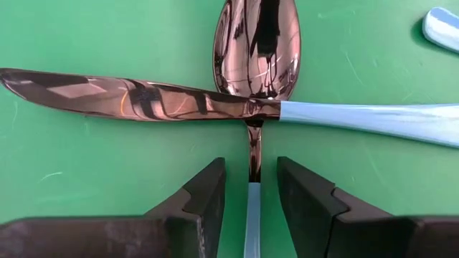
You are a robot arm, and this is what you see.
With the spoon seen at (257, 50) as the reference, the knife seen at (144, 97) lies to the left in the picture.
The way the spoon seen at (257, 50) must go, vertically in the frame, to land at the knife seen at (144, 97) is down.
